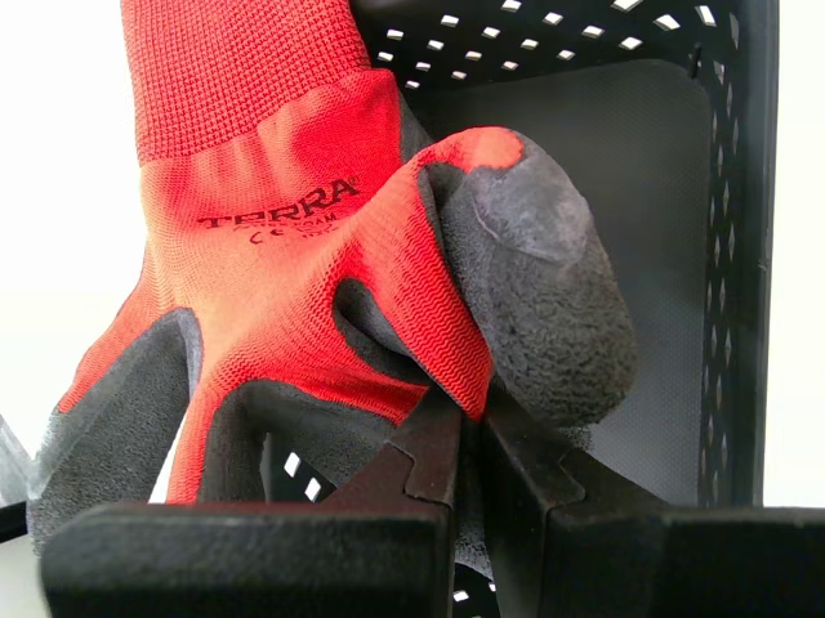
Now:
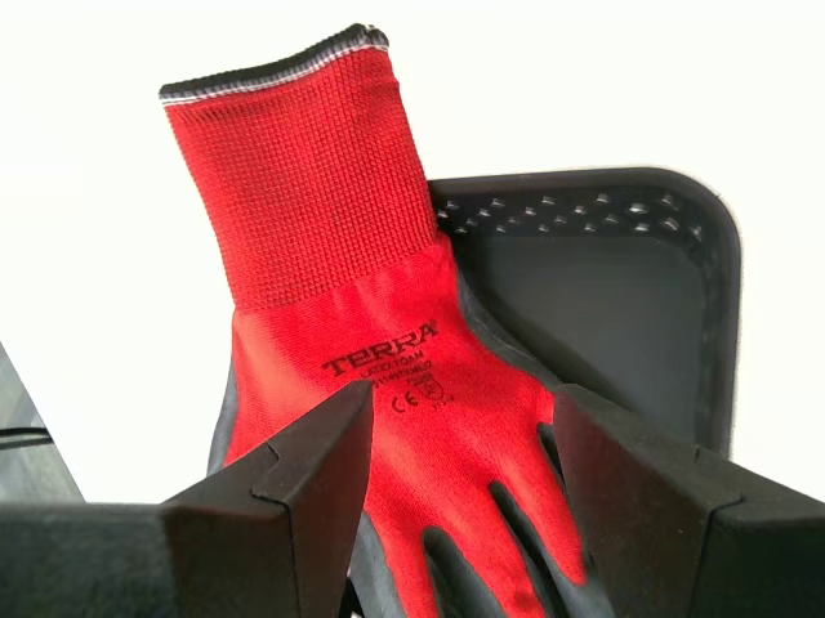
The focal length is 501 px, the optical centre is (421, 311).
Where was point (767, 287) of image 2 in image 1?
[790, 90]
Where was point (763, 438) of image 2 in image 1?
[787, 281]
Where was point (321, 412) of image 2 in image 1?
on the gripper
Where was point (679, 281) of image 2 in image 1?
[677, 93]
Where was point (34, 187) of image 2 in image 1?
out of view
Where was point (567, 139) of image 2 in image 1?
out of view
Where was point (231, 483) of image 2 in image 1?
on the gripper
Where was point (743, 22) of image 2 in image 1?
out of view
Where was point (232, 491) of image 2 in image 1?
on the gripper
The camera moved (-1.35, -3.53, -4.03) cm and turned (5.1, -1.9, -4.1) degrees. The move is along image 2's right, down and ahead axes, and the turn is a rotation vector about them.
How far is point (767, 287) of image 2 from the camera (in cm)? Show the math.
Match in image 1: (790, 90)
Lens distortion: small
With the camera's turn undone = (790, 90) rotated by (-5.1, 1.9, 4.1) degrees = (817, 163)
Shift in y = 163 − 287 = -124 px
Pixels from centre = 163 − 311 = -148 px
Depth = (focal length × move down − pixels from centre × move ahead) / shift = (501 × (-3.53) − (-148) × (-4.03)) / (-124) = (-1768.53 − 596.44) / (-124) = -2364.97 / (-124) = 19.1 cm
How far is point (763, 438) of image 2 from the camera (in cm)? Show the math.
Match in image 1: (787, 281)
Lens distortion: small
With the camera's turn undone = (787, 281) rotated by (-5.1, 1.9, 4.1) degrees = (813, 353)
Shift in y = 353 − 438 = -85 px
Pixels from centre = 353 − 311 = 42 px
Depth = (focal length × move down − pixels from centre × move ahead) / shift = (501 × (-3.53) − 42 × (-4.03)) / (-85) = (-1768.53 − (-169.26)) / (-85) = -1599.27 / (-85) = 18.8 cm
